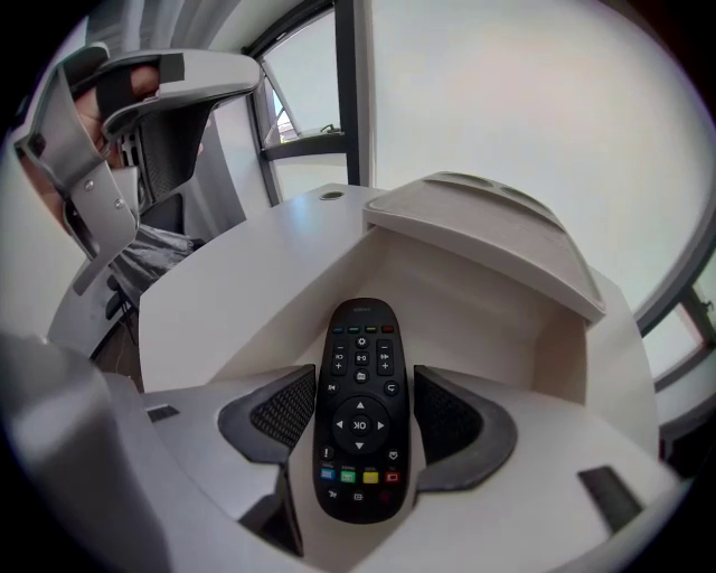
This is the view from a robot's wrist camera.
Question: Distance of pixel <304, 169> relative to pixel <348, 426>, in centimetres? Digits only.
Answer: 128.6

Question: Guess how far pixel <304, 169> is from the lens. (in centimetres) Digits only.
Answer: 96.9

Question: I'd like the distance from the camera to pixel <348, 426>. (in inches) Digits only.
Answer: 3.2

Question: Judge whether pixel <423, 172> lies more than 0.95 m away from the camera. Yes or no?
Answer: no

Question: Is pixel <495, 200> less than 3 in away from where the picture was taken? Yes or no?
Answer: no

